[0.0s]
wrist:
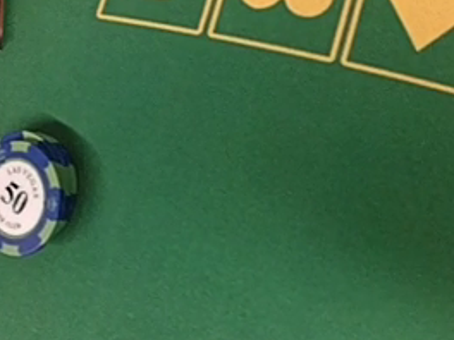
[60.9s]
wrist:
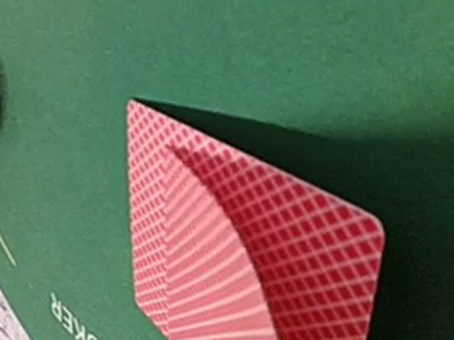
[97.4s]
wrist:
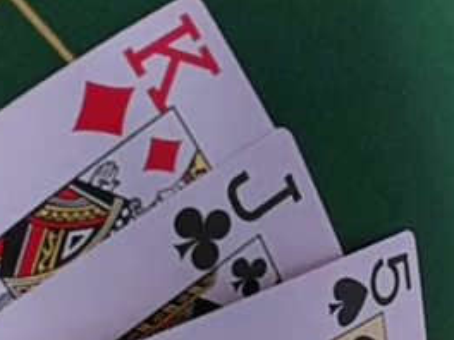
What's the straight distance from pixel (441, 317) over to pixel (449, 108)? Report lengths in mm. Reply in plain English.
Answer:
A straight line from pixel (441, 317) to pixel (449, 108) would be 53 mm long.
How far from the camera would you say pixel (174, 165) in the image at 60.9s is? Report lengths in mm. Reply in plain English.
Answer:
The distance between the lens and pixel (174, 165) in the image at 60.9s is 134 mm.
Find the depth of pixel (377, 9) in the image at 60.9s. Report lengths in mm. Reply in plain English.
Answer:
From where the picture was taken, pixel (377, 9) in the image at 60.9s is about 94 mm away.
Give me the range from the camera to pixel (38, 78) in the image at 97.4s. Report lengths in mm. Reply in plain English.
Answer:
Seen from the camera, pixel (38, 78) in the image at 97.4s lies at a depth of 90 mm.
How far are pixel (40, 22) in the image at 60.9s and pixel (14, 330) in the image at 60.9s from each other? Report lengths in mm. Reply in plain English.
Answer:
Straight-line distance, pixel (40, 22) in the image at 60.9s to pixel (14, 330) in the image at 60.9s: 180 mm.
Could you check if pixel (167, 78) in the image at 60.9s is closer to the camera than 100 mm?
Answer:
No
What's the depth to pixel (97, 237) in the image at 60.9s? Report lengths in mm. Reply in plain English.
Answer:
Measured from the camera, pixel (97, 237) in the image at 60.9s is 187 mm away.
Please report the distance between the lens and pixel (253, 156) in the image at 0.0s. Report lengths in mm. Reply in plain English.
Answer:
The camera's distance to pixel (253, 156) in the image at 0.0s comes out to 183 mm.
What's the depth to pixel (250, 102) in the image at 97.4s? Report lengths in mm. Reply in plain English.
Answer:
The range from the camera to pixel (250, 102) in the image at 97.4s is 111 mm.
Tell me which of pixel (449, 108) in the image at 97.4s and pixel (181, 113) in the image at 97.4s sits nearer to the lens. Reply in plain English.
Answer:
Of pixel (449, 108) in the image at 97.4s and pixel (181, 113) in the image at 97.4s, the one in front from the camera's view is pixel (181, 113) in the image at 97.4s.
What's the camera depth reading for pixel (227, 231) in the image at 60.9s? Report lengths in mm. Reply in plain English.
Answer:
From where the picture was taken, pixel (227, 231) in the image at 60.9s is about 107 mm away.
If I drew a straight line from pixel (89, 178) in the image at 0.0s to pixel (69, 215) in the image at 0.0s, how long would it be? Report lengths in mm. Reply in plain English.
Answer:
The real-world distance between pixel (89, 178) in the image at 0.0s and pixel (69, 215) in the image at 0.0s is approximately 15 mm.
